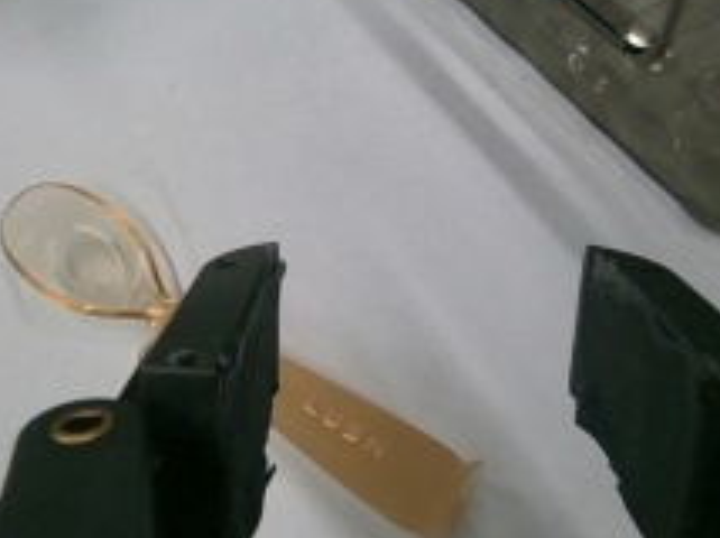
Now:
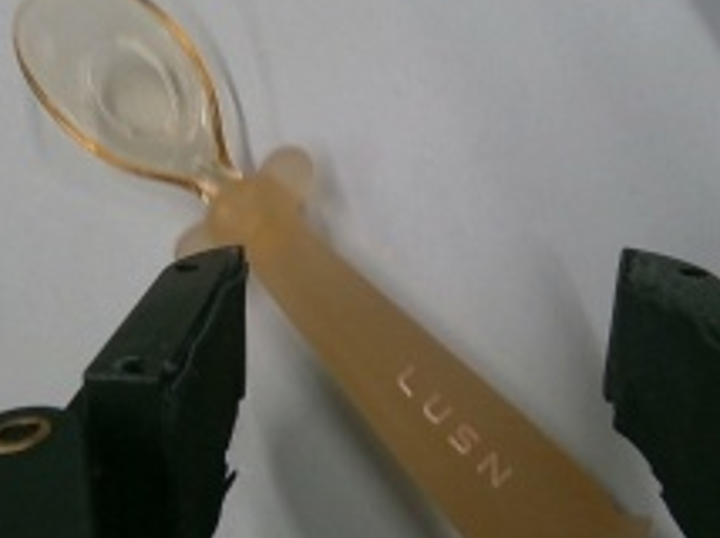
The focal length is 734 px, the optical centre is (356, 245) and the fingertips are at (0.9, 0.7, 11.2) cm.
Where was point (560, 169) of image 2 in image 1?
[397, 258]
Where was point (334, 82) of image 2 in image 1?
[232, 227]
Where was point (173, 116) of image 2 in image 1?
[121, 271]
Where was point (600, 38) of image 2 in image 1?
[409, 166]
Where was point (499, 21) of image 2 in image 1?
[340, 166]
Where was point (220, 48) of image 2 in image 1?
[147, 220]
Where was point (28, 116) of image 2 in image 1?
[11, 293]
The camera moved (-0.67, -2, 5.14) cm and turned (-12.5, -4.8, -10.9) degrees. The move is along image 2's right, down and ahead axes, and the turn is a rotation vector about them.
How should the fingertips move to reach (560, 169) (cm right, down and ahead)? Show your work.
Match in image 1: (397, 258)
Lens distortion: small
Corrected for the turn = (397, 258) rotated by (12.5, 4.8, 10.9) degrees = (473, 110)
Disparity in x = 473 - 560 = -87 px
Pixels from centre = 473 - 356 = 117 px
Depth = (focal length * move right - pixels from centre * move ahead) / disparity = (734 * (-0.67) - 117 * 5.14) / (-87) = (-491.78 - 601.38) / (-87) = -1093.16 / (-87) = 12.6 cm
Right of the camera = (x - centre x) * depth / focal length = (560 - 356) * 12.6 / 734 = 3.5 cm
Down from the camera = (y - centre y) * depth / focal length = (169 - 245) * 12.6 / 734 = -1.3 cm
Offset = (right, down, depth) - fingertips = (3.5, -1.3, 12.6) - (0.9, 0.7, 11.2) = (2.6, -2.0, 1.4) cm
Would closing now pinch that exact spot? no
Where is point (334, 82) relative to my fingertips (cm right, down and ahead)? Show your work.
Match in image 1: (232, 227)
Lens distortion: small
Corrected for the turn = (232, 227) rotated by (12.5, 4.8, 10.9) degrees = (313, 47)
Disparity in y = 47 - 82 = -35 px
Pixels from centre = 47 - 245 = -198 px
Depth = (focal length * move down - pixels from centre * move ahead) / disparity = (734 * (-2) - (-198) * 5.14) / (-35) = (-1468 - (-1017.72)) / (-35) = -450.28 / (-35) = 12.9 cm
Right of the camera = (x - centre x) * depth / focal length = (334 - 356) * 12.9 / 734 = -0.4 cm
Down from the camera = (y - centre y) * depth / focal length = (82 - 245) * 12.9 / 734 = -2.9 cm
Offset = (right, down, depth) - fingertips = (-0.4, -2.9, 12.9) - (0.9, 0.7, 11.2) = (-1.3, -3.6, 1.7) cm
Would closing now pinch that exact spot? no
